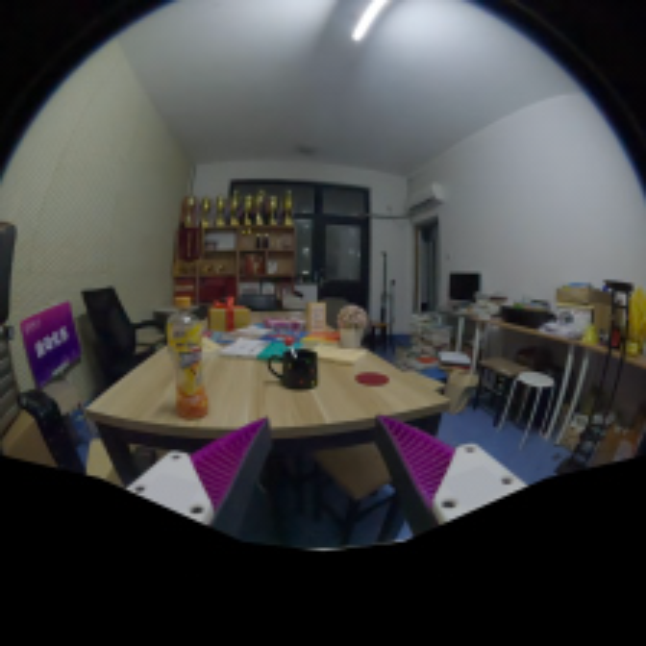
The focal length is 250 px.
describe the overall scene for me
It's a cluttered indoor office or workroom seen through a fisheye lens, with the two gripper jaws open at the bottom of the view. A light wood table with assorted items sits in the middle, and shelves and dark-framed glass stand at the back. A messy side desk runs along the right wall, and the floor is blue.

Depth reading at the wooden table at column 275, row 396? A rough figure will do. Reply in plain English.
Somewhere near 0.5 m.

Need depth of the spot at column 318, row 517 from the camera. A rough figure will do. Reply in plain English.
I'd estimate 0.9 m.

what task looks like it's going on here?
The gripper is open and facing the table, perhaps about to pick up or move something, but the exact task isn't clear from this one frame.

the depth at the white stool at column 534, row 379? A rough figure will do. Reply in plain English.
1.2 m or so.

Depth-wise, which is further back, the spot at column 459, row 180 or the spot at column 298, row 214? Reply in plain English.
The spot at column 298, row 214 is deeper.

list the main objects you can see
A wooden table with a drink bottle, a dark mug, a red disc and papers, plus chairs, a white stool, a shelf of trophies, a monitor and a purple sign.

